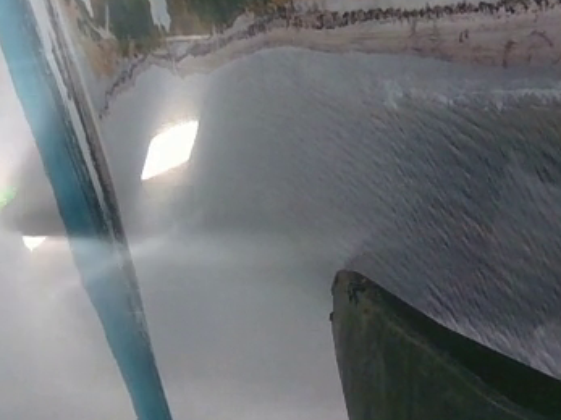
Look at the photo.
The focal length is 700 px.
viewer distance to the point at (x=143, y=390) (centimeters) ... 18.2
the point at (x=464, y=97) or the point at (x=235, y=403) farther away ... point at (x=235, y=403)
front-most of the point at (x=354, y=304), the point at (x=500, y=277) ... point at (x=354, y=304)
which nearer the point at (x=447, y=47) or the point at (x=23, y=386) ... point at (x=447, y=47)
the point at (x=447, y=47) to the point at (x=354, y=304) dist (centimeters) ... 5.0
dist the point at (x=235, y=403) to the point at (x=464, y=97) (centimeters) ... 9.3
